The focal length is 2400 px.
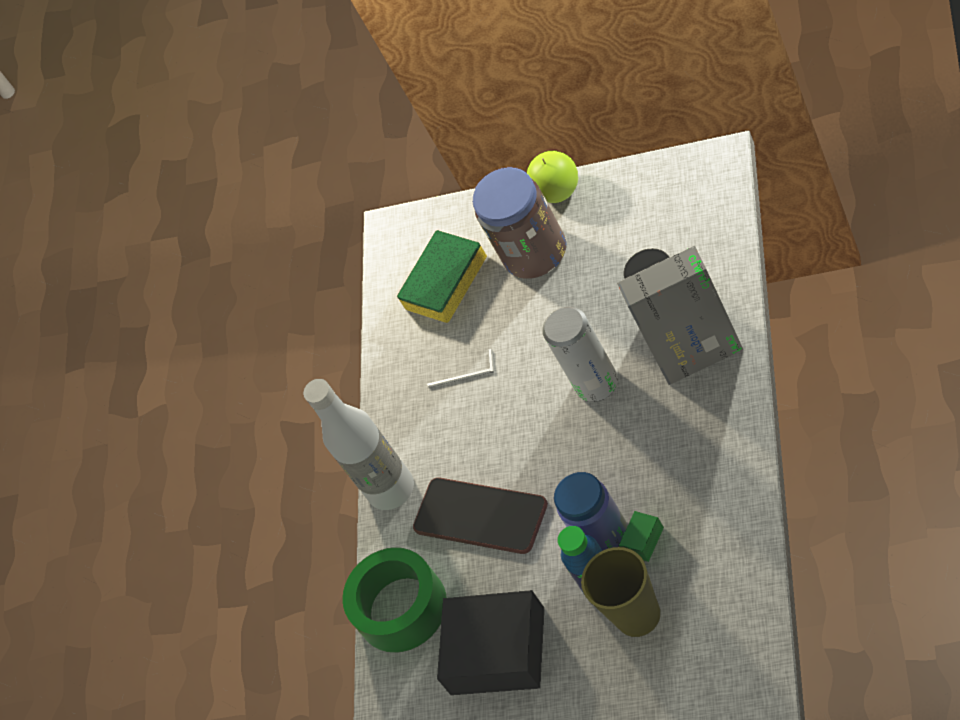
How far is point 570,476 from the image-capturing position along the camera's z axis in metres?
2.637

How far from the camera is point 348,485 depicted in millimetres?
3853

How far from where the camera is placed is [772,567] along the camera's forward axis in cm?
261.3

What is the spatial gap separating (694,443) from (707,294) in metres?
0.178

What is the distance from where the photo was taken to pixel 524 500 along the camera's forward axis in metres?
2.751

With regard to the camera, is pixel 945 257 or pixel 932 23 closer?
pixel 945 257

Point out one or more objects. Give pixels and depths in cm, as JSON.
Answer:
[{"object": "can", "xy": [580, 354], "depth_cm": 271.0}, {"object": "hex key", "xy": [468, 375], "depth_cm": 287.1}]

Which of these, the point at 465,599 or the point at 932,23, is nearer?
the point at 465,599

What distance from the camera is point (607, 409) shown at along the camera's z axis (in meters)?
2.787

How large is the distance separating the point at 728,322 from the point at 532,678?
462 mm

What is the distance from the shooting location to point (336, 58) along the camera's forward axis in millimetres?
4344

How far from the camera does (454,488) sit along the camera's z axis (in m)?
2.791

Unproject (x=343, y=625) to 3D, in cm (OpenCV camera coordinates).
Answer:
(-21.2, 41.1, 372.1)

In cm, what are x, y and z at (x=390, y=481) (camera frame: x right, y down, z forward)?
(-10.3, 14.0, 277.3)

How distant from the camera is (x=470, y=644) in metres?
2.632

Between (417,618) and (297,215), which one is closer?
(417,618)

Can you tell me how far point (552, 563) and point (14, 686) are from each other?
145.7cm

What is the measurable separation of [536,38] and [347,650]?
1018 mm
